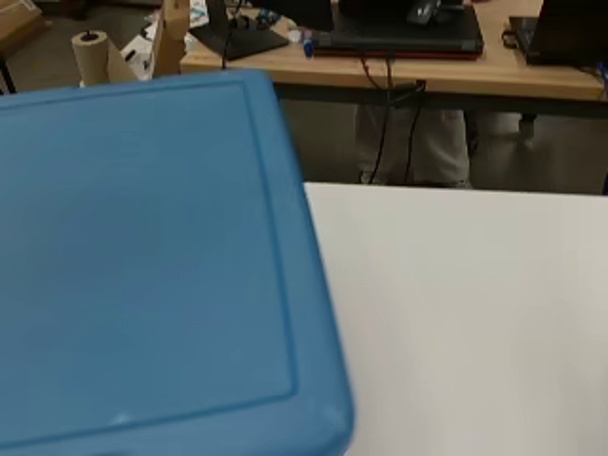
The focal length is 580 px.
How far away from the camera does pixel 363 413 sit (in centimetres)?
50.2

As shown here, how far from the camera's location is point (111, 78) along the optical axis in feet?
4.528
